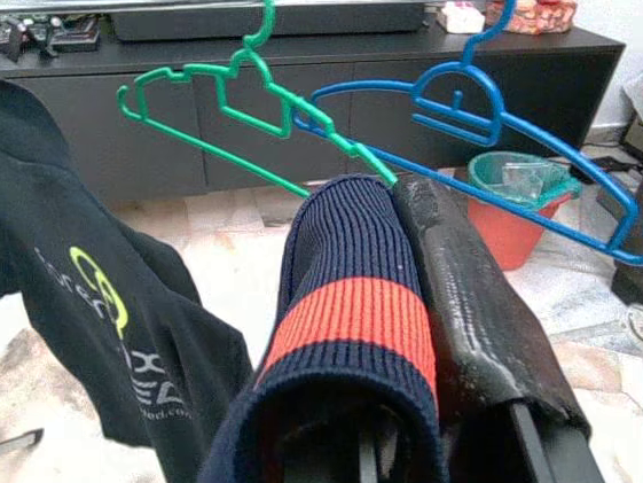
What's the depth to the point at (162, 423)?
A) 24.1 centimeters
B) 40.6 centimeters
B
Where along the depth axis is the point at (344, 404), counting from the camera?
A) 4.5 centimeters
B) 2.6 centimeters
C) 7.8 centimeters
C
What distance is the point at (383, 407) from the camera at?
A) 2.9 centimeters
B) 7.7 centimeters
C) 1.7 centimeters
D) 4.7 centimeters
B
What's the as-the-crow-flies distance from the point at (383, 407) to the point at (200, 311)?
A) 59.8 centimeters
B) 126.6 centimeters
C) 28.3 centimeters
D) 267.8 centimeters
C
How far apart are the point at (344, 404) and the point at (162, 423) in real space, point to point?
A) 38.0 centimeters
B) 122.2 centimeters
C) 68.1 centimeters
A
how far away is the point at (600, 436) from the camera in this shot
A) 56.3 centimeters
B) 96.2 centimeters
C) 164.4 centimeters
B
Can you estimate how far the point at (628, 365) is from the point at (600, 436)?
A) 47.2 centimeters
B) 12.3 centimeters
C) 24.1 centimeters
C
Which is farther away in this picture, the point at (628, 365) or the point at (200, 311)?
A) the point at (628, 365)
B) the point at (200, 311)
A
